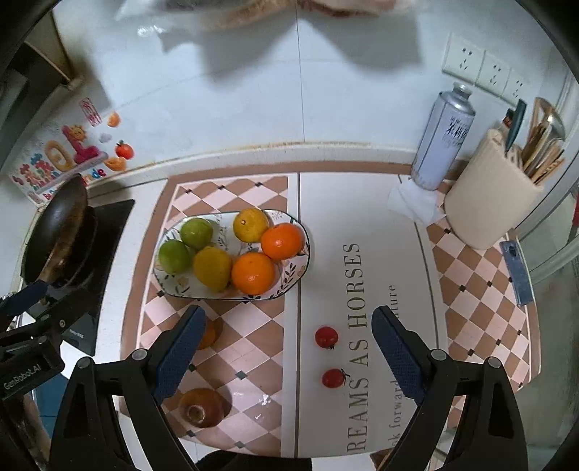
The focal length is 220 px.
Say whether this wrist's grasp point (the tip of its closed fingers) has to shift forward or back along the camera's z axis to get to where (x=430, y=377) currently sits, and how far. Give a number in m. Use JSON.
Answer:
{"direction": "back", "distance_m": 0.072}

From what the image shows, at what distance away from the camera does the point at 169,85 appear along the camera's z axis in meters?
0.292

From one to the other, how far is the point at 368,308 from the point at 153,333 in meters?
0.365

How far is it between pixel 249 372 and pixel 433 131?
20.27 inches

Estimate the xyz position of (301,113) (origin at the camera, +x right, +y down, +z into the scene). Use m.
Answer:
(0.026, -0.254, 0.376)

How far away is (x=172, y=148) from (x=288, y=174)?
28.2 cm

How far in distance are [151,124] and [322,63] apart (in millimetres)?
365

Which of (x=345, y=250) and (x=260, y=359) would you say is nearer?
(x=260, y=359)

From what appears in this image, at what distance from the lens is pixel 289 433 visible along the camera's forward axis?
9.33 inches

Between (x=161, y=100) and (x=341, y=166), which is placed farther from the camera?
(x=341, y=166)

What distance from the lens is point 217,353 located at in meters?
0.303

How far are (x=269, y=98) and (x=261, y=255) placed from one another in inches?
11.25

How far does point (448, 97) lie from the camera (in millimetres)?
244

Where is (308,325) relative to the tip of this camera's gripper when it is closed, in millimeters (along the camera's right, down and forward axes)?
(28, 80, 186)

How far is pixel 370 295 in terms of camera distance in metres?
0.327

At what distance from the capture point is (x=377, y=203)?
1.336ft

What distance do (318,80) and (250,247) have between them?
0.319 meters

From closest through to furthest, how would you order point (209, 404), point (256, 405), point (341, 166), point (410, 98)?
point (209, 404)
point (256, 405)
point (410, 98)
point (341, 166)

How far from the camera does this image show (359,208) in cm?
40.5

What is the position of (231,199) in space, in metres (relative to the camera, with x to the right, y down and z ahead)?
(-0.115, -0.094, 0.439)

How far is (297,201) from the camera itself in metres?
0.423

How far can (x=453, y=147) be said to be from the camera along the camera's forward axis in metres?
0.302

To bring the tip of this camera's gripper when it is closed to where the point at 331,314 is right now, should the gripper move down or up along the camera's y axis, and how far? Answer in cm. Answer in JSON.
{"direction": "down", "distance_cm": 6.5}

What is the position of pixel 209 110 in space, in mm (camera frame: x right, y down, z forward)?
(-154, -265, 359)

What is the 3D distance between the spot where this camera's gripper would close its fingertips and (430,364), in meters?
0.085

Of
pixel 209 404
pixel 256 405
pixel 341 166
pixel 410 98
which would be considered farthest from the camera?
pixel 341 166

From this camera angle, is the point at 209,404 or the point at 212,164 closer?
the point at 209,404
